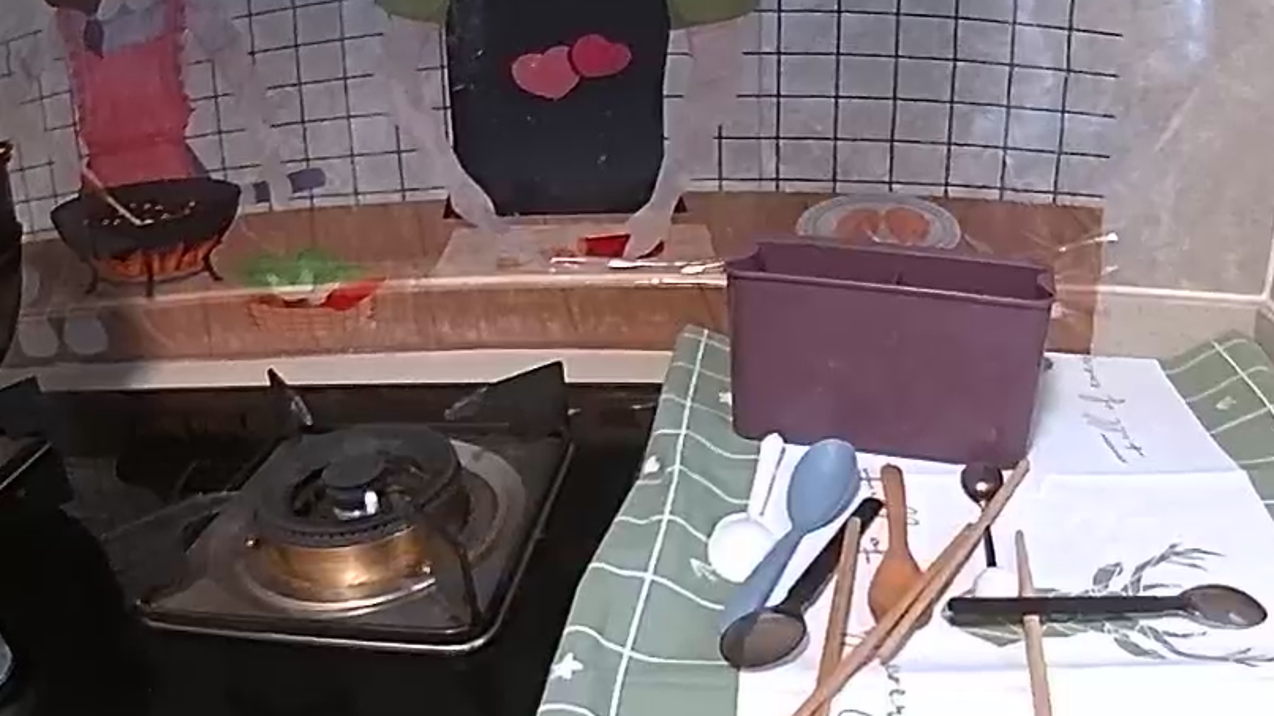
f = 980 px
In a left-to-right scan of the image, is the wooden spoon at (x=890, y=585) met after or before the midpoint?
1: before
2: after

2

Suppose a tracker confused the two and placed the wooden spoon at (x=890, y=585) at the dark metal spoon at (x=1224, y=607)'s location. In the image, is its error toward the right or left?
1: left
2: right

2

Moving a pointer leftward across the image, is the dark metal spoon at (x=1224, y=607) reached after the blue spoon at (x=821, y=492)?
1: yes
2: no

2

